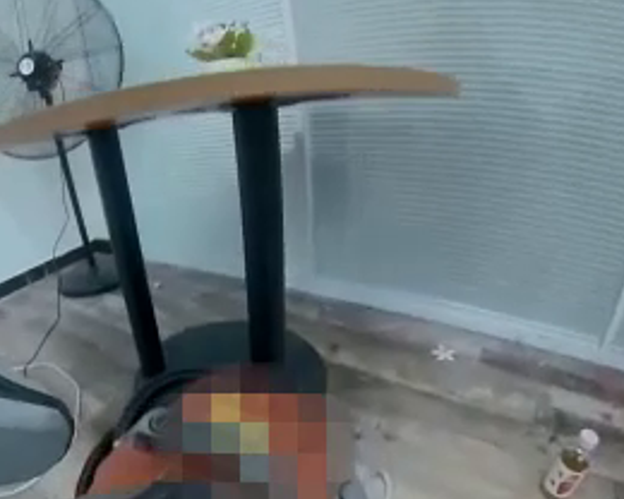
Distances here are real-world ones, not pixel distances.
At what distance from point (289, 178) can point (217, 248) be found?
18.30 inches

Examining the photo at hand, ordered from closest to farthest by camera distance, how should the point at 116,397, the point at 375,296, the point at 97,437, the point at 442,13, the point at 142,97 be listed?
the point at 142,97, the point at 97,437, the point at 116,397, the point at 442,13, the point at 375,296

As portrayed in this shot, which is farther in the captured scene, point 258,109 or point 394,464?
point 394,464

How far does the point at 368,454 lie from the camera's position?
805mm

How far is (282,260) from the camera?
26.83 inches

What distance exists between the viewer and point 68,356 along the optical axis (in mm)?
1010

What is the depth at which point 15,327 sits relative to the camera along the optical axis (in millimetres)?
1138

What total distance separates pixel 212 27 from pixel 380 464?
3.492 ft

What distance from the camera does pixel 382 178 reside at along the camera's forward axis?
1279mm

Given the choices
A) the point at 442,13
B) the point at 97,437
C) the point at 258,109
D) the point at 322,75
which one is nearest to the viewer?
the point at 322,75

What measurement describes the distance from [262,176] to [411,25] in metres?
0.806

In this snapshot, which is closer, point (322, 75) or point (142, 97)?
point (142, 97)

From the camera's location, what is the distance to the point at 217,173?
4.795 ft

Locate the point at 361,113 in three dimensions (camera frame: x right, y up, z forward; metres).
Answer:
(0.173, 0.440, 1.226)

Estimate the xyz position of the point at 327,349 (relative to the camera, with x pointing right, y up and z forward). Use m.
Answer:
(0.059, -0.318, 1.177)

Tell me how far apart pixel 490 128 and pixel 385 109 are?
12.51 inches

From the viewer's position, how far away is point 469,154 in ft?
3.724

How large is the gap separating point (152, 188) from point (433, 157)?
1204 millimetres

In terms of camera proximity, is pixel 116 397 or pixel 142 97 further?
pixel 116 397

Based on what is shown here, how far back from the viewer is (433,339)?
1261 millimetres

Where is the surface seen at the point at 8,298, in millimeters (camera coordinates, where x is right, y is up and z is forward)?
(-1499, -214, 1368)

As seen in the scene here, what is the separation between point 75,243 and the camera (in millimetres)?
1792

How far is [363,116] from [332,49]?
234mm
